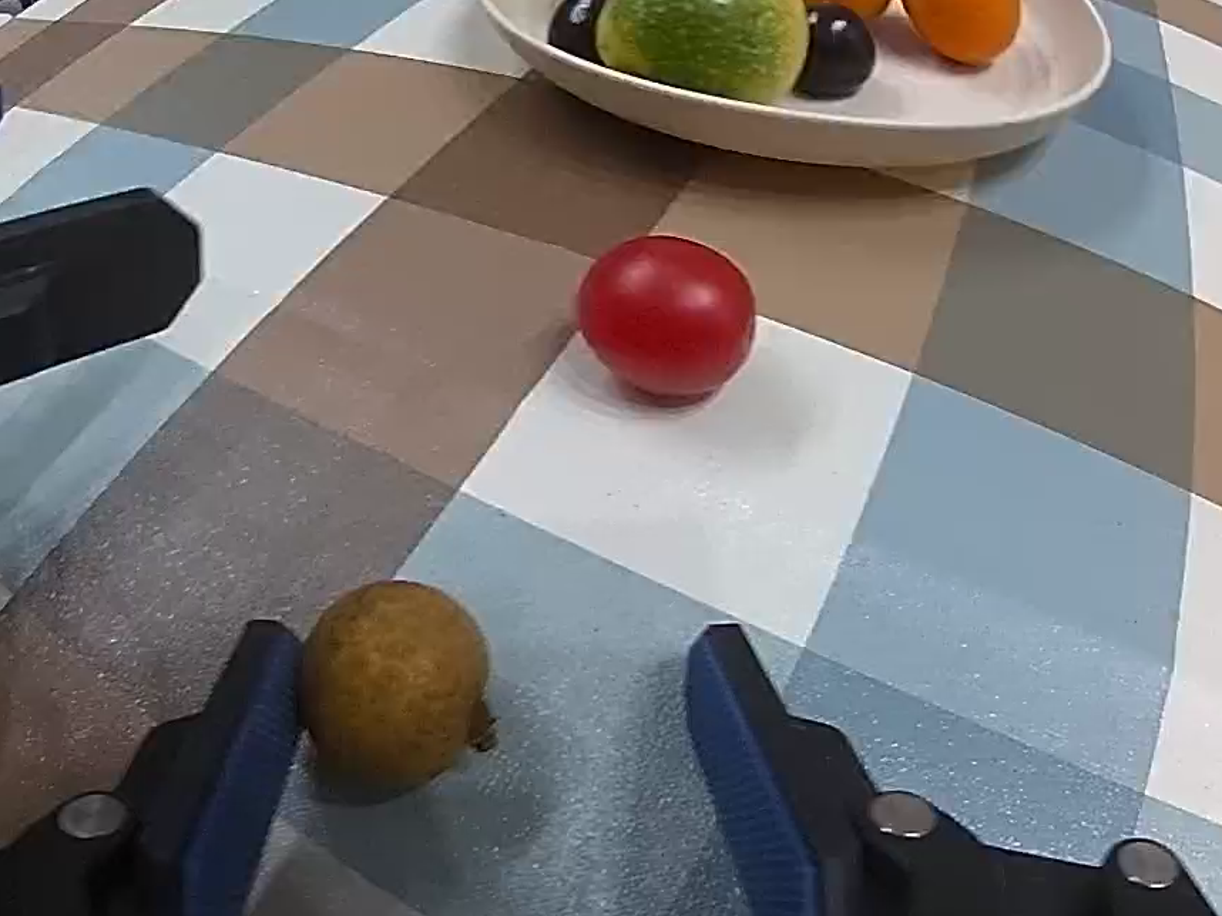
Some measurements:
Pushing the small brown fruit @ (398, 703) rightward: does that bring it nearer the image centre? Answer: Yes.
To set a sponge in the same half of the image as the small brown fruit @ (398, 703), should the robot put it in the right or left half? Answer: Left.
